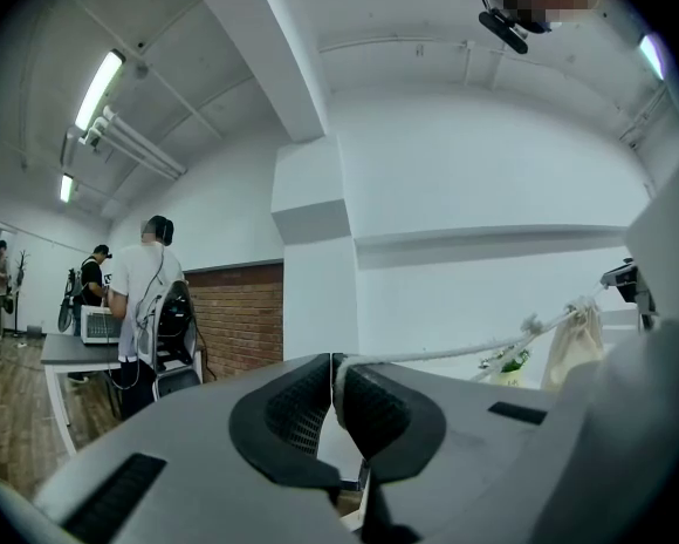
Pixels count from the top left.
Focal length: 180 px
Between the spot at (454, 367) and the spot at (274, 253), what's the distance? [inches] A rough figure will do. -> Approx. 50 in.
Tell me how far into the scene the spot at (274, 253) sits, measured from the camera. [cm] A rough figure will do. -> Approx. 114 cm.
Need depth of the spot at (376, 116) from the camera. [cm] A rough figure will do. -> Approx. 118 cm.
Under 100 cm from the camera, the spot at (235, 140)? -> No.
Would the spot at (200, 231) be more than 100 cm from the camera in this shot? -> Yes.
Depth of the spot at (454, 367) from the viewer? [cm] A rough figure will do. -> Approx. 78 cm.
